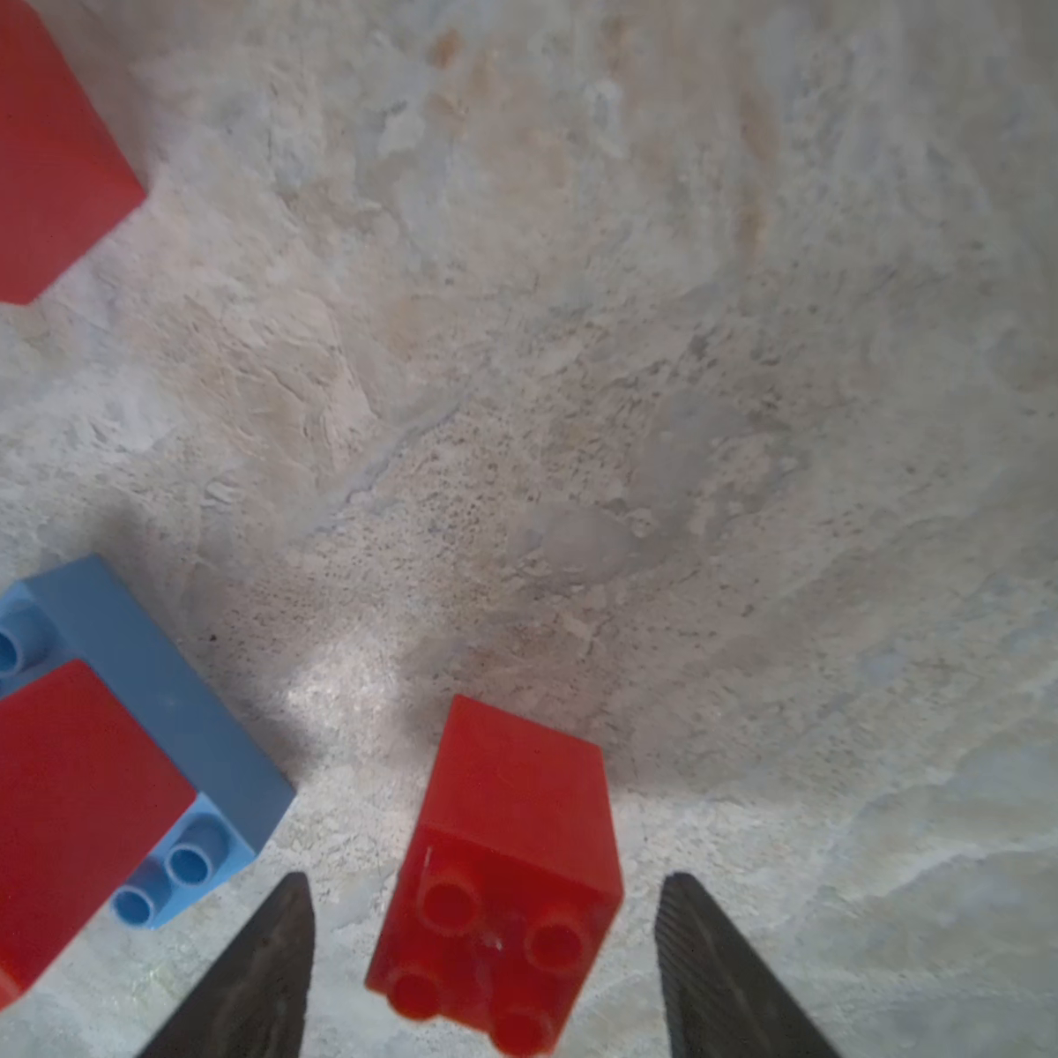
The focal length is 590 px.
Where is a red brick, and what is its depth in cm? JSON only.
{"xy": [509, 879], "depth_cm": 8.5}
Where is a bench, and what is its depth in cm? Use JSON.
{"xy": [857, 457], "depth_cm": 10.3}
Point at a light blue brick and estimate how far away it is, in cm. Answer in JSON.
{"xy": [181, 695], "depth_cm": 11.8}
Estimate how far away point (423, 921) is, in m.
0.08
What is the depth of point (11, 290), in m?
0.10
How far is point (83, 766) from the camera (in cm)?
9.5
